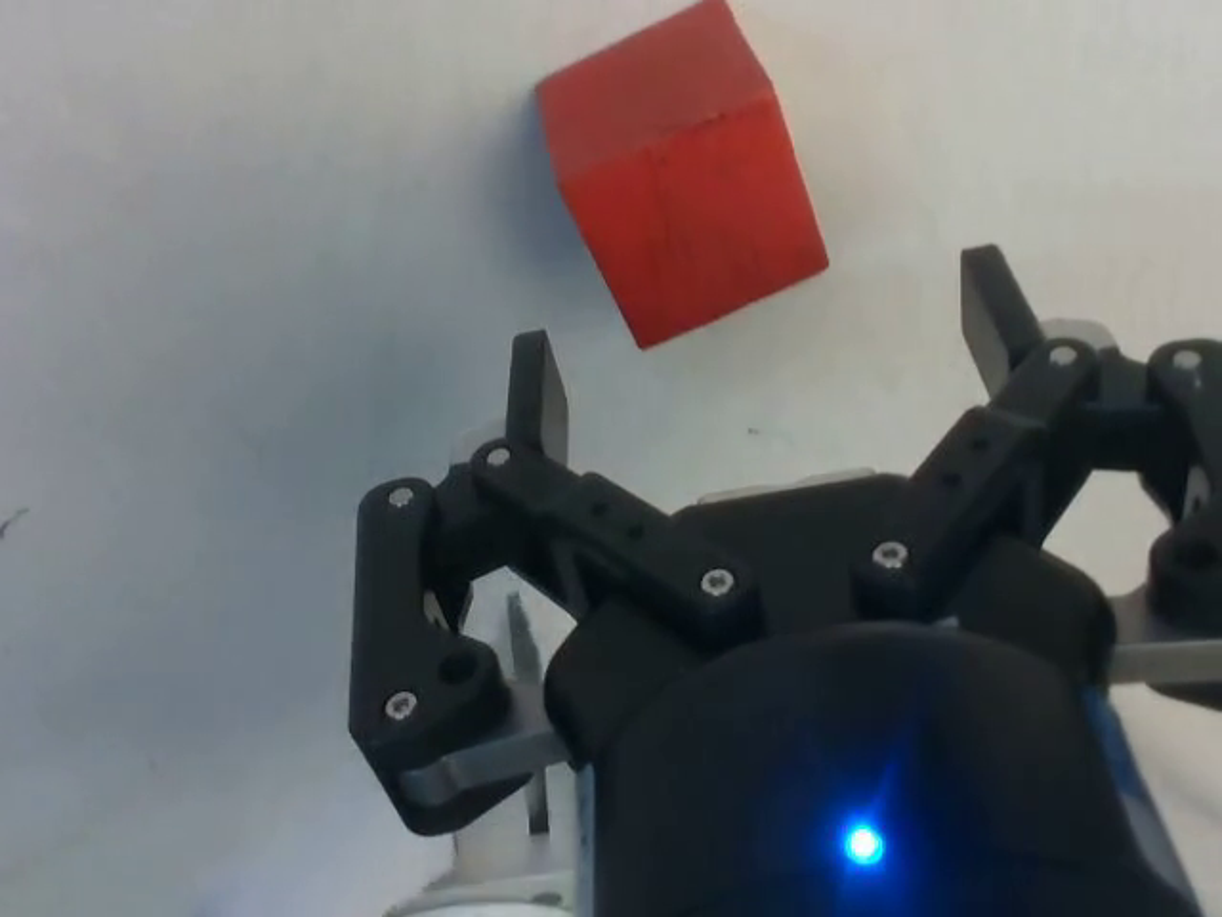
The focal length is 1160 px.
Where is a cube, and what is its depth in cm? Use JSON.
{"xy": [682, 170], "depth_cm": 24.3}
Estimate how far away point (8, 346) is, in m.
0.31
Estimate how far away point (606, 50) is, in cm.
27.5
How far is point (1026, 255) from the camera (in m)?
0.33
